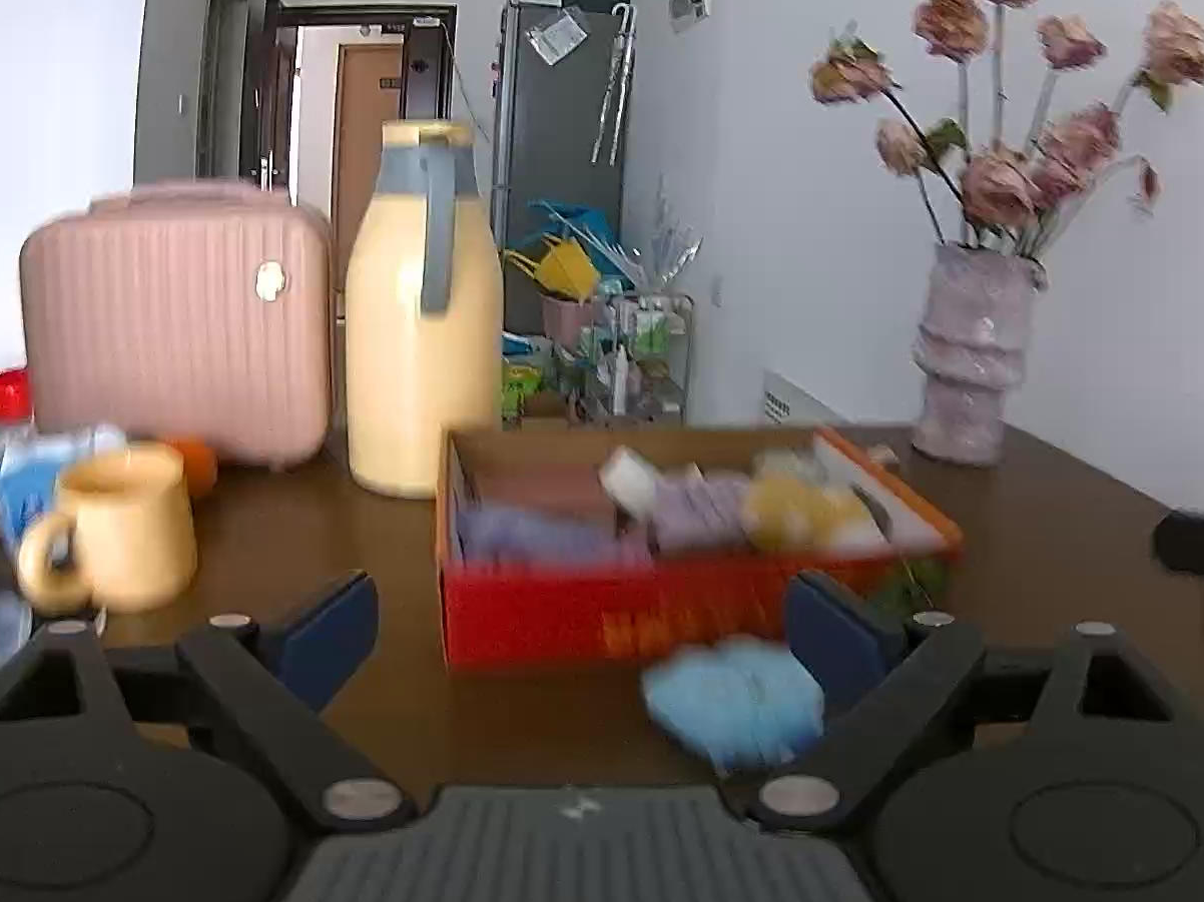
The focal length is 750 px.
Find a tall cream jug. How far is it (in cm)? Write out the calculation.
Position in the image: (422, 318)
Opposite edges: (423, 120), (423, 500)
Apparent span = 500 − 120 = 380 px
Real span ≈ 31.8 cm
Distance from the camera = focal length × real span ÷ apparent span = 750 × 31.8 ÷ 380 = 62.8 cm
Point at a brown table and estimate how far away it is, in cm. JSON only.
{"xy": [310, 529], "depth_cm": 55.7}
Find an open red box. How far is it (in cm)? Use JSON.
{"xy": [550, 614], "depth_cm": 39.6}
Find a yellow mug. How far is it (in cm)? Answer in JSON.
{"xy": [124, 529], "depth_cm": 40.6}
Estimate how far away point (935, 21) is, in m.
0.563
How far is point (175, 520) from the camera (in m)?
0.444
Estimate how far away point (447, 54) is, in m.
4.506
